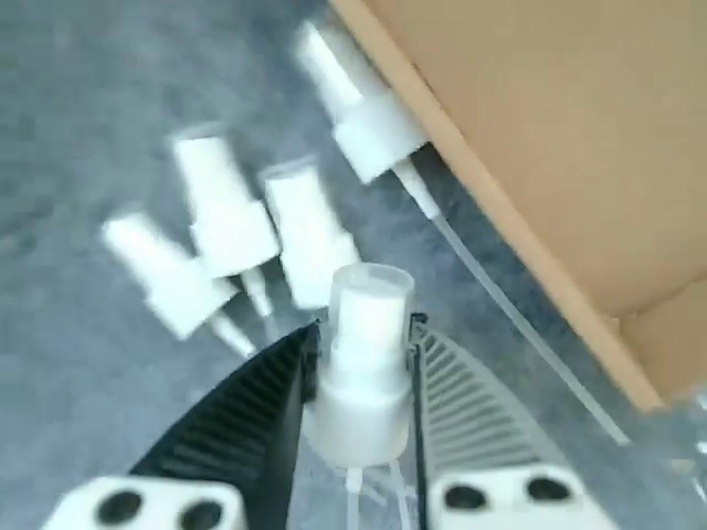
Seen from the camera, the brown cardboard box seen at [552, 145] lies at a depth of 134 mm.
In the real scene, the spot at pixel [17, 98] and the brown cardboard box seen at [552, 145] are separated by 160 mm, point to point.
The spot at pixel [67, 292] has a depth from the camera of 177 mm.
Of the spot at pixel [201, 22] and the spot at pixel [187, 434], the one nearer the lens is the spot at pixel [187, 434].
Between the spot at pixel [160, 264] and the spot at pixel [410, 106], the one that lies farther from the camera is the spot at pixel [160, 264].
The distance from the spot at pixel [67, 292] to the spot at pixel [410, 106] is 143 mm.
